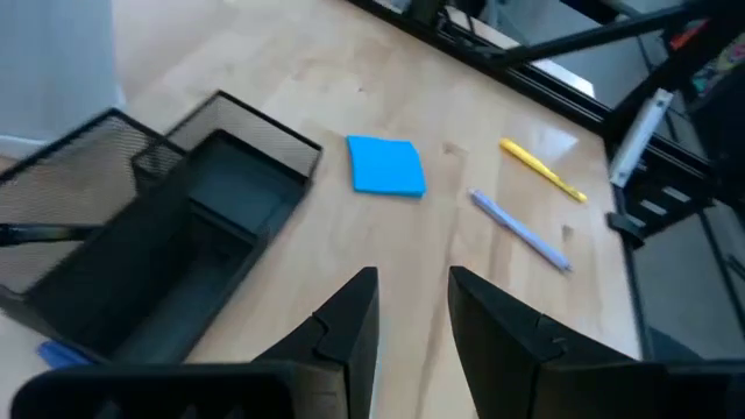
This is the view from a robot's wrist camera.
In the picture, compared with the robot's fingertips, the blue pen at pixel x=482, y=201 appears higher.
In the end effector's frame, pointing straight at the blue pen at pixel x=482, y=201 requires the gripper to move down.
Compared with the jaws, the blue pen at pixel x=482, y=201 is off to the right.
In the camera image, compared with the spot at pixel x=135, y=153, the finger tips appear lower.
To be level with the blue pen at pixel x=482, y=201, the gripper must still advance 308 millimetres.
